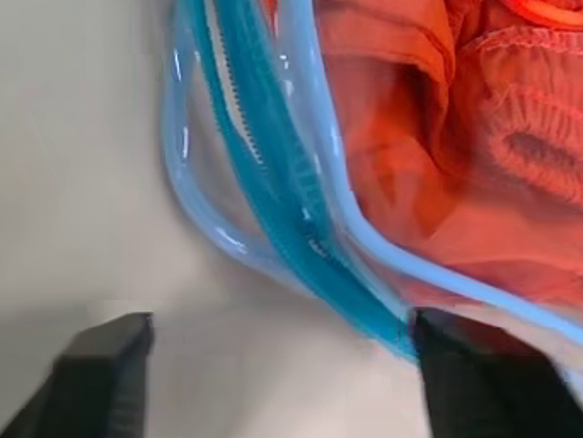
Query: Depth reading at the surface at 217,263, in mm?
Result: 148
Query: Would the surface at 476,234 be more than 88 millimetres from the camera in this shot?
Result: yes
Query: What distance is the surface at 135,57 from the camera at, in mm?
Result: 148
